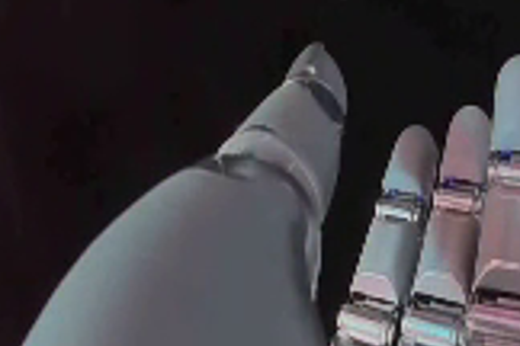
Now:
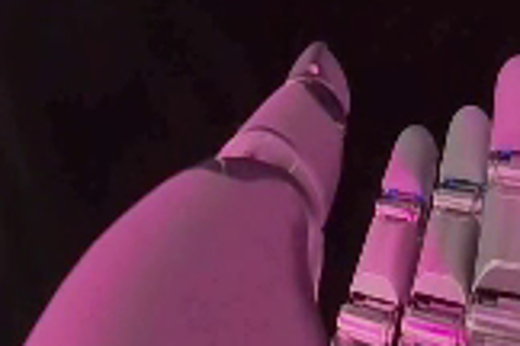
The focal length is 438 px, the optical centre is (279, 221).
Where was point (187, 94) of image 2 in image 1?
[180, 134]
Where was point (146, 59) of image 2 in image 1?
[141, 95]
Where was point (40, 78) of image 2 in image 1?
[36, 103]
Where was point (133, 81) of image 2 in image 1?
[127, 116]
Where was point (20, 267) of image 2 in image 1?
[9, 290]
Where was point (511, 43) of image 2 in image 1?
hidden
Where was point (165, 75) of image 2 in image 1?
[159, 113]
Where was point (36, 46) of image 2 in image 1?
[34, 70]
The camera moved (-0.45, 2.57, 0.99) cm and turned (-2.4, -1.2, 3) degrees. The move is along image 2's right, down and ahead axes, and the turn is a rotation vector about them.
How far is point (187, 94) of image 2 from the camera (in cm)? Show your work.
In image 1: (180, 134)
Lens distortion: too large to triangulate
Estimated depth ≈ 59.6 cm
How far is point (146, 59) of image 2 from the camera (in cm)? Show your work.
In image 1: (141, 95)
Lens distortion: too large to triangulate
Estimated depth ≈ 61.8 cm
